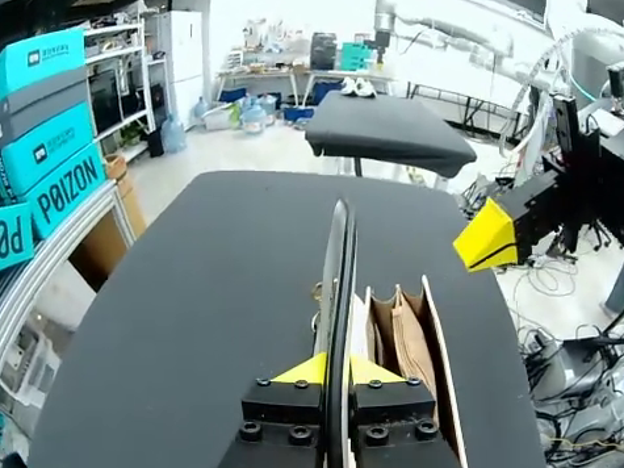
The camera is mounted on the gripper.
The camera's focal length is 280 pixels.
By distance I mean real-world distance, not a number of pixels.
The segment joining point x=468, y=150 and point x=154, y=216 has a length of 7.4 feet.
The distance between the lens and point x=541, y=418 is 2.0 feet.
Point x=541, y=418 and point x=210, y=109 are 16.4 feet apart.
